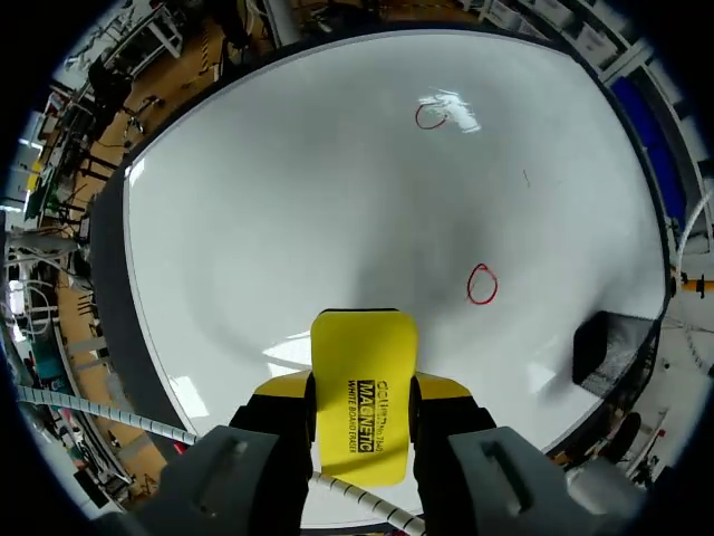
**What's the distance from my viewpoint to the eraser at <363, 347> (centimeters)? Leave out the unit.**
9.6

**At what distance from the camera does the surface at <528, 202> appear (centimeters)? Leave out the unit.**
17.5

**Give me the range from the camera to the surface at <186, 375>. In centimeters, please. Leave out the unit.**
18.2

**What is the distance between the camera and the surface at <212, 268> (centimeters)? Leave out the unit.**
18.1

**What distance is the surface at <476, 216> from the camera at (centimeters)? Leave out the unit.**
17.6

